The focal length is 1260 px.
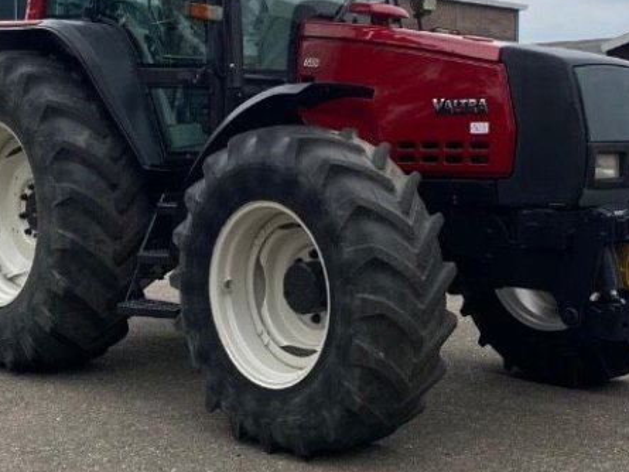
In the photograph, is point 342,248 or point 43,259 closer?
point 342,248

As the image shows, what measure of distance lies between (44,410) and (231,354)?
1032 mm

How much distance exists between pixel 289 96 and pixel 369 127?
506mm

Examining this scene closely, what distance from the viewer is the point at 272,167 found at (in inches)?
191

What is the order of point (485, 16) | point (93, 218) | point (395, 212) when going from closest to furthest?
point (395, 212) < point (93, 218) < point (485, 16)

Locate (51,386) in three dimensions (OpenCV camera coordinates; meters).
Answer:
(-1.26, 0.72, 6.12)

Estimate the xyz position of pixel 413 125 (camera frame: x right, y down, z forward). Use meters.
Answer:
(0.42, -0.47, 5.33)

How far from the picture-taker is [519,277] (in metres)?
5.23

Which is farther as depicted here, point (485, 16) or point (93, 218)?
point (485, 16)

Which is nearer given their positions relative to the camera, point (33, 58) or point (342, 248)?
point (342, 248)

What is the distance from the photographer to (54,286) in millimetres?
5872

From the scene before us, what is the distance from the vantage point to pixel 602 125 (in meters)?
5.15

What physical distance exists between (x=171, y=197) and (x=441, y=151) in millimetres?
1466

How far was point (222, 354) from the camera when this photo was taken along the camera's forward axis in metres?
5.12

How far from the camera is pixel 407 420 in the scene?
4.70 metres

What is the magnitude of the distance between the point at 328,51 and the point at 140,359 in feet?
7.09

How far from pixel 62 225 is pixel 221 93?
0.95 m

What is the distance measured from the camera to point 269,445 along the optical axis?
193 inches

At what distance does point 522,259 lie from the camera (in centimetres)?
521

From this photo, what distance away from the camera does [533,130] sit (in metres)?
5.10

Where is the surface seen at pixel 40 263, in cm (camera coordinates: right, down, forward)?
(-128, 13, 597)

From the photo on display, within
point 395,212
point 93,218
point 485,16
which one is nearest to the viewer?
point 395,212

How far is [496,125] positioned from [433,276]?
36.1 inches
